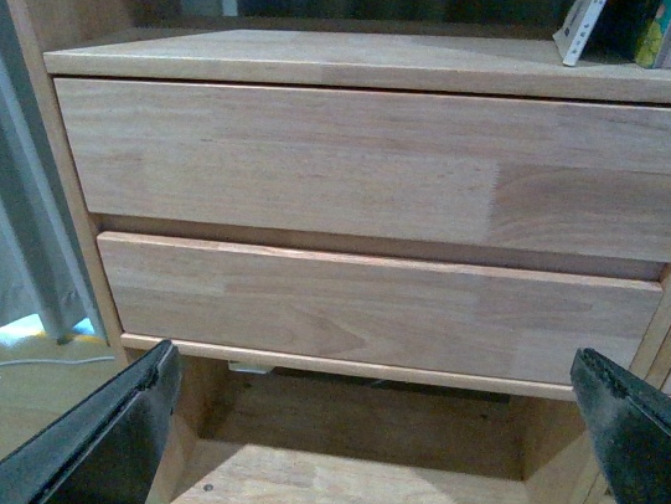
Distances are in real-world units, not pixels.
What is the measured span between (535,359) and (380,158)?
26.1cm

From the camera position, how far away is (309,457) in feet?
2.678

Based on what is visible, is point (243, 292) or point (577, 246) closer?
point (577, 246)

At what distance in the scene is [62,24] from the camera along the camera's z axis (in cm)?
43.7

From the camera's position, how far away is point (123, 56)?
406 millimetres

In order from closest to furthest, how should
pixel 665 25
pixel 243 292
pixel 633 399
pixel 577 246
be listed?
pixel 633 399
pixel 665 25
pixel 577 246
pixel 243 292

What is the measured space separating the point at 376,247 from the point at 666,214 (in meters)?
0.242

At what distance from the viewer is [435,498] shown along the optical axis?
0.760 metres

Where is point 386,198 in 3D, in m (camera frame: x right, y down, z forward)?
(0.044, -0.047, 0.430)

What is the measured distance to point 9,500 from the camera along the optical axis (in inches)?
2.35

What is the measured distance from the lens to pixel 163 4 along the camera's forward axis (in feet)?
2.000

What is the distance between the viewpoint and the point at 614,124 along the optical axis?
372mm

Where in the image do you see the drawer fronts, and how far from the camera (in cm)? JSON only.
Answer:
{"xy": [381, 165], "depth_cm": 41.6}

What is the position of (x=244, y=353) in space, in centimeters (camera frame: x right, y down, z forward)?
(-10.1, 11.3, 55.0)

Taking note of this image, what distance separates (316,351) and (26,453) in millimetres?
475

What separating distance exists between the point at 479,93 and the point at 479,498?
2.108 ft

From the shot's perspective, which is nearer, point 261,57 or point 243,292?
point 261,57

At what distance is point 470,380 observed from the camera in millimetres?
521
